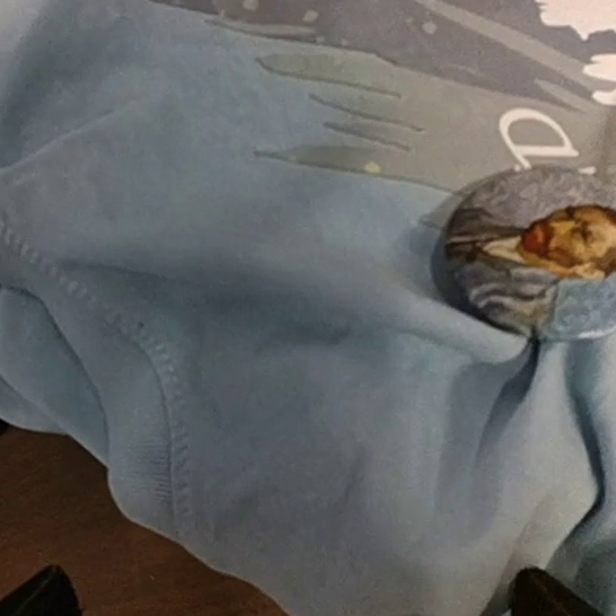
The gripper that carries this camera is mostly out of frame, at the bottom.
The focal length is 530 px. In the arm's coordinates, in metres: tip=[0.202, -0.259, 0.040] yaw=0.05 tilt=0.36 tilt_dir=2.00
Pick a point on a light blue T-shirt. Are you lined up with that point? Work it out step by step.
Light blue T-shirt: at (134, 183)
Spot straight below the gripper: (297, 592)
Error right in the image ≈ -0.035 m
Error up in the image ≈ 0.082 m
Image right, in the arm's axes = (cos(yaw), sin(yaw)) = (cos(0.05), sin(0.05)) = (0.999, 0.050)
Image up, in the arm's axes = (-sin(yaw), cos(yaw)) = (-0.050, 0.999)
Move = error right * image right + error up * image up = -0.035 * (0.999, 0.050) + 0.082 * (-0.050, 0.999) = (-0.039, 0.080) m
New position = tip + move = (0.202, -0.259) + (-0.039, 0.080) = (0.163, -0.179) m
Distance to move = sqrt((-0.039)^2 + 0.080^2) = 0.089 m
Lined up (within 0.02 m)? 0.089 >= 0.02, so no
